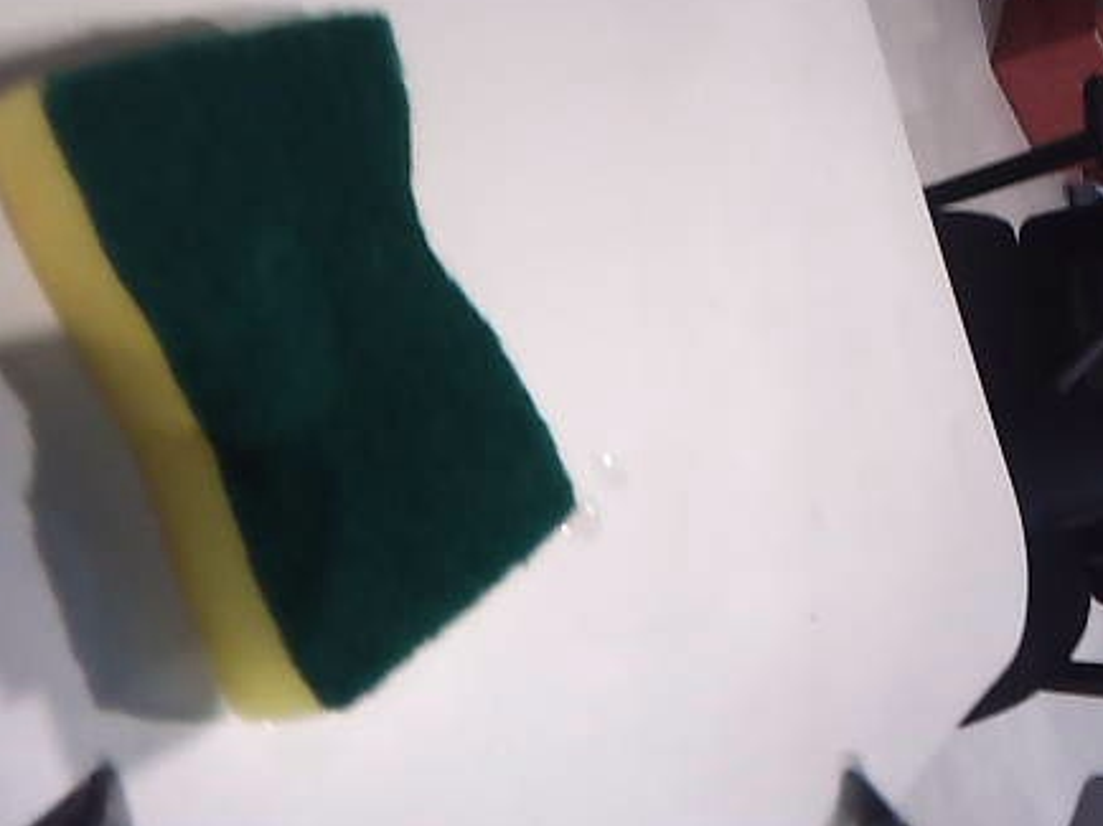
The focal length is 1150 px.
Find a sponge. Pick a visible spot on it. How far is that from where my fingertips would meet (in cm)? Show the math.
Where the fingertips would meet: pixel (475, 813), depth ≈ 9.5 cm
Sponge: pixel (349, 461), depth ≈ 18.6 cm
Forward = object depth − fingertip depth = 18.6 − 9.5 = 9.1 cm
Right of the fingertips ≈ -2.9 cm
Down from the fingertips ≈ -2.0 cm
Straight-line distance = √(forward² + right² + down²) = √(9.1² + (-2.9)² + (-2.0)²) = 9.8 cm
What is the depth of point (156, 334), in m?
0.171
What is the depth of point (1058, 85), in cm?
253.6
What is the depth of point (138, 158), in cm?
16.8
